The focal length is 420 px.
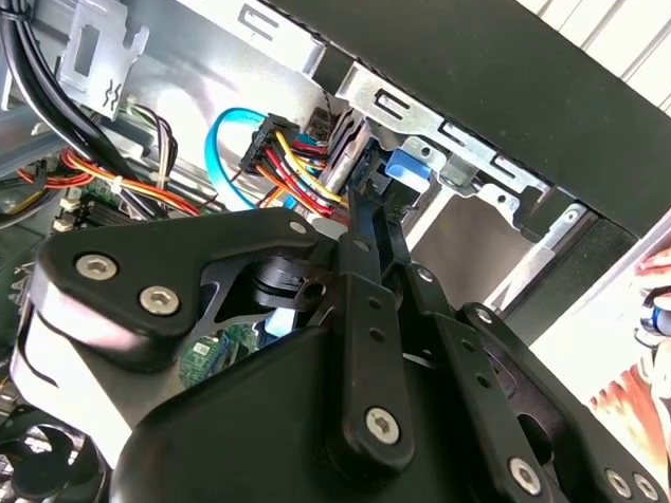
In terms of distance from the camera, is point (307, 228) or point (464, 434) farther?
point (307, 228)

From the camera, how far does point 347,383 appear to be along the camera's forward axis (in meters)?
0.070

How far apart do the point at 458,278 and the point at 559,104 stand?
0.128 m

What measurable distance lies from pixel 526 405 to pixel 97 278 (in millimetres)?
96

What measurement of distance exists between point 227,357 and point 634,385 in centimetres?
56.2

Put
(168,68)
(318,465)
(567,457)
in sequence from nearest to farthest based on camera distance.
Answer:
(318,465) → (567,457) → (168,68)

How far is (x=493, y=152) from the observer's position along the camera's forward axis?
14.1 cm

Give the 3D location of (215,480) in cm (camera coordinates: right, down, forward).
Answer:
(-1.5, 3.0, 5.4)

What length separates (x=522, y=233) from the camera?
6.21 inches

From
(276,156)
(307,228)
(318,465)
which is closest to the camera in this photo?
(318,465)

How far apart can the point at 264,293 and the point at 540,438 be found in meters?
0.076

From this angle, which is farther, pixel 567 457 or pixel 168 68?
pixel 168 68

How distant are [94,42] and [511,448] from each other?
0.873 feet

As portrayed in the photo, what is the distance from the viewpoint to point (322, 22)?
11.9 centimetres

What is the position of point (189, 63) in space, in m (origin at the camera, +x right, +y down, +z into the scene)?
(-0.100, -0.129, 0.284)

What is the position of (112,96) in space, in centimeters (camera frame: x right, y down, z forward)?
(-12.8, -8.9, 23.8)

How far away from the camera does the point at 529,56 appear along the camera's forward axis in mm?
124

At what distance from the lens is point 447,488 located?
2.66 inches

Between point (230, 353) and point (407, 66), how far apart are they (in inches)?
11.40

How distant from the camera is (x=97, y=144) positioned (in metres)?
0.213

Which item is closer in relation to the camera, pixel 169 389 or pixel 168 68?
pixel 169 389

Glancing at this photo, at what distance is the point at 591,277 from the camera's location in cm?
16.0

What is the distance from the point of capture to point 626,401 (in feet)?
1.921
